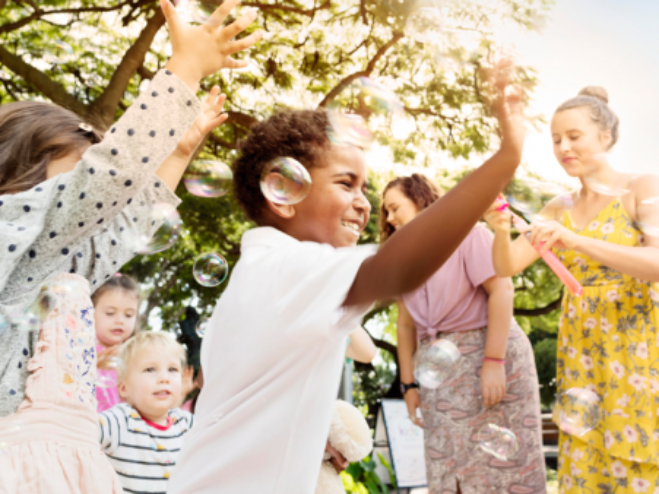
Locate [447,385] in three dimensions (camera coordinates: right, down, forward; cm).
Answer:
(55, 64, 299)

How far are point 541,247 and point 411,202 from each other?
1.04 m

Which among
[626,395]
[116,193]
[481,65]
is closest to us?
[481,65]

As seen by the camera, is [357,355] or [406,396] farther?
[406,396]

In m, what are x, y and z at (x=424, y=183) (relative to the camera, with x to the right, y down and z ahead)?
(0.49, -0.33, 3.33)

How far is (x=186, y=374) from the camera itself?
3.61 metres

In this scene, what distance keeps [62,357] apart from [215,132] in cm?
725

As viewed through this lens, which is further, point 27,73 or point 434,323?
point 27,73

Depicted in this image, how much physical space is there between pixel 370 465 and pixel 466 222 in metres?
5.32

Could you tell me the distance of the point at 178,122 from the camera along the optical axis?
1556mm

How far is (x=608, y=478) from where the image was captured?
221 cm

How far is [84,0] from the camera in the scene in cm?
778

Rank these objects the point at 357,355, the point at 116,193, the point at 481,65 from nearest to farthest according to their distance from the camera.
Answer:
1. the point at 481,65
2. the point at 116,193
3. the point at 357,355

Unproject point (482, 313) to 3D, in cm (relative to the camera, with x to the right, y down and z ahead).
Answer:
(73, 32, 304)

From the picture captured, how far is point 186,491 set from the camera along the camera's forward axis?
4.29 ft

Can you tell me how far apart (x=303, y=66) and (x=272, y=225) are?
6.73m

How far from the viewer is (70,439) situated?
61.9 inches

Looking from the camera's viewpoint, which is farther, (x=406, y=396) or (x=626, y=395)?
(x=406, y=396)

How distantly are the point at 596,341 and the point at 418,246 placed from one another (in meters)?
1.62

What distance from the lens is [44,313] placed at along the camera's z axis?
167 centimetres

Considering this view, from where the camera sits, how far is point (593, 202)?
2.63m

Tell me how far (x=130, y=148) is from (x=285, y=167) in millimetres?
397

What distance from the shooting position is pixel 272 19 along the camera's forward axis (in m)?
7.91
